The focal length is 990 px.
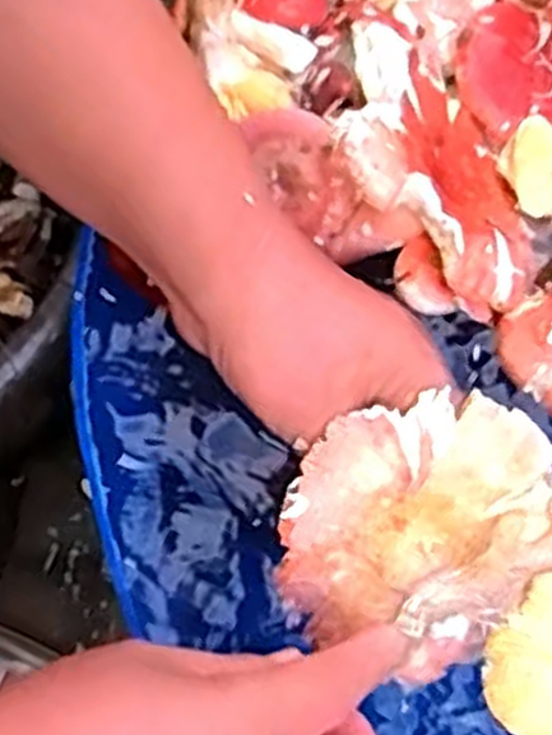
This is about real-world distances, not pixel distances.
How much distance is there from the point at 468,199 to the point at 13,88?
16.6 cm

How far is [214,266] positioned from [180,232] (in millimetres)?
16

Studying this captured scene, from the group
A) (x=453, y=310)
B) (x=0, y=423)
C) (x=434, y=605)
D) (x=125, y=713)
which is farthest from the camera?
(x=0, y=423)

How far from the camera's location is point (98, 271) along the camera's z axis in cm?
40.8

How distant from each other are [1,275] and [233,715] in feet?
1.22

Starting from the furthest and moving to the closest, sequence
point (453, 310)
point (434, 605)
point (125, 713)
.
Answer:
1. point (453, 310)
2. point (434, 605)
3. point (125, 713)

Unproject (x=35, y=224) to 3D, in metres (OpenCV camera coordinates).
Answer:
(-0.138, -0.080, 0.601)

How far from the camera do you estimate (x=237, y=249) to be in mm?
342

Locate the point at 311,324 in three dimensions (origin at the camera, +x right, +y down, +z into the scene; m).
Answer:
(0.013, -0.015, 0.351)

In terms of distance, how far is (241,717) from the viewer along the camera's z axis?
0.27 metres

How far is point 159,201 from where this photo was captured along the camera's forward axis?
13.17 inches

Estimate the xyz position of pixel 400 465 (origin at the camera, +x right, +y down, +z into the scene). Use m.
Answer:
(0.046, 0.036, 0.362)

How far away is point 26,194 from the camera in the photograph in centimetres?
62.9

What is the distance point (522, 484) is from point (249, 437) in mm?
105

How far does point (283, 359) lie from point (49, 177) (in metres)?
0.10

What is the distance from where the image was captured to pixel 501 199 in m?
0.40

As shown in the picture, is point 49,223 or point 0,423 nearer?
point 0,423

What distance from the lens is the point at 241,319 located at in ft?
1.14

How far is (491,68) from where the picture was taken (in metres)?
0.41

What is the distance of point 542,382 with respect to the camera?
1.243 ft

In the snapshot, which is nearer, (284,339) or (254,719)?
(254,719)

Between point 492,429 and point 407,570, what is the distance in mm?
62
